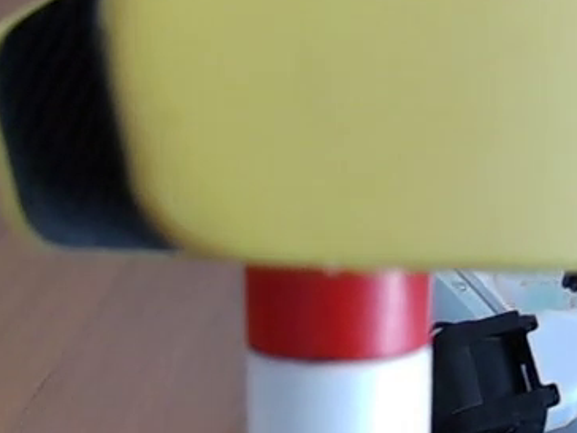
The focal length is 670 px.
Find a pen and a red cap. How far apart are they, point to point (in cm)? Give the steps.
Pen: pixel (338, 341), depth ≈ 4.5 cm
Red cap: pixel (306, 314), depth ≈ 4.6 cm
Difference across the image ≈ 0.3 cm
Depth difference = 4.6 − 4.5 = 0.1 cm
Straight-line distance = √(difference across the image² + depth difference²) = √(0.3² + 0.1²) = 0.3 cm
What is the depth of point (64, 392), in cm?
30.8
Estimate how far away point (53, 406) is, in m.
0.298
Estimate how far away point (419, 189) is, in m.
0.034
